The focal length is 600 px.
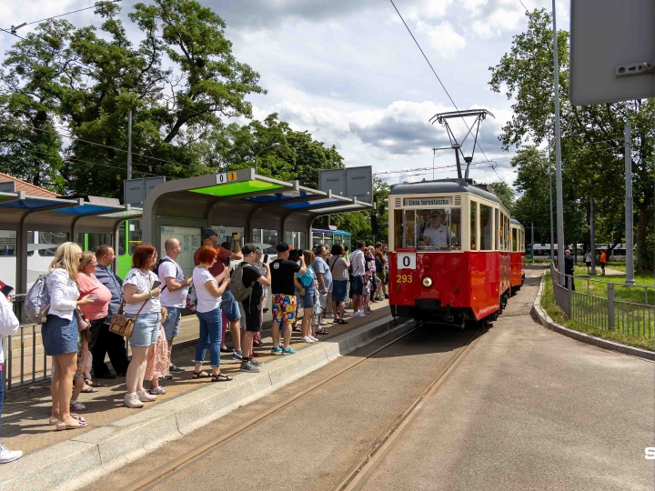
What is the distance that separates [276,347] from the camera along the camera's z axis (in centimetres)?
928

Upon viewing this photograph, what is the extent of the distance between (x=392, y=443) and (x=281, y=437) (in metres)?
1.05

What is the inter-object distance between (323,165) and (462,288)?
4744 centimetres

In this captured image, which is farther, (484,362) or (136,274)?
(484,362)

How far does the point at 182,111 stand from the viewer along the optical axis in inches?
1281

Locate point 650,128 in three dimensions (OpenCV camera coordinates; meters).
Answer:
(18.36, -6.63, 33.60)

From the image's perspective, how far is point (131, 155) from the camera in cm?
3133

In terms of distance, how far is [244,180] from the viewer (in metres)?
9.41

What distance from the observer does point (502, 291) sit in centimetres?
1508

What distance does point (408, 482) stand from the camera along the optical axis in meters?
4.51

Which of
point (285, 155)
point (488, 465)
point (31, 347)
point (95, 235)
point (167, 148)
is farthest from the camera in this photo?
point (285, 155)

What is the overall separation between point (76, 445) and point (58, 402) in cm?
67

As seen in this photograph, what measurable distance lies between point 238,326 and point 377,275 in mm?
11295

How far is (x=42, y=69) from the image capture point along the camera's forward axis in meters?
34.8

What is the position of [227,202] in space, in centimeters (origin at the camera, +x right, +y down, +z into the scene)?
(-208, -90, 1254)

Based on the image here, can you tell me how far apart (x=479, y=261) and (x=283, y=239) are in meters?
5.14

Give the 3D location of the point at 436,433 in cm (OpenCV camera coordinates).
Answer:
(104, 179, 569)

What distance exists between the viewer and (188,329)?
12.7 metres

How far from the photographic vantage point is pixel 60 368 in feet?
17.3

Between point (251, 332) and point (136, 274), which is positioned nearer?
point (136, 274)

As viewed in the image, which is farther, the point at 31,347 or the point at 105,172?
the point at 105,172

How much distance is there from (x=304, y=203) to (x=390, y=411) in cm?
773

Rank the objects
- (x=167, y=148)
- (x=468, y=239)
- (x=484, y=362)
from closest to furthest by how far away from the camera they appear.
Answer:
1. (x=484, y=362)
2. (x=468, y=239)
3. (x=167, y=148)
